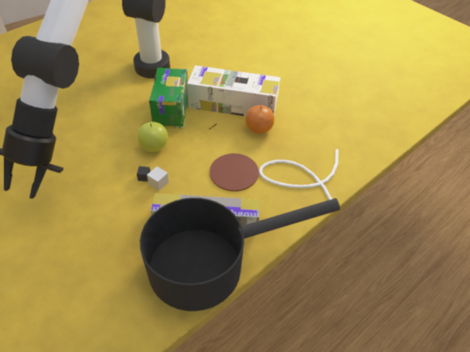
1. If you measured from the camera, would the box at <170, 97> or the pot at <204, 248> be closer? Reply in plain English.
That's the pot.
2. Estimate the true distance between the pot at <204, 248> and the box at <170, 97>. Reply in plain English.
Just about 35.7 cm.
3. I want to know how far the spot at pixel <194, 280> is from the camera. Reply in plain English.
Somewhere near 81.4 cm.
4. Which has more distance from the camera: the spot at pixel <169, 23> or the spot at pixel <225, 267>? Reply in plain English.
The farther one is the spot at pixel <169, 23>.
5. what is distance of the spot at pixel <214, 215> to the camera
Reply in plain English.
I'd say 84.0 cm.
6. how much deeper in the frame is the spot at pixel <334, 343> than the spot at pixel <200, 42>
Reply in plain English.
34.4 cm more distance.
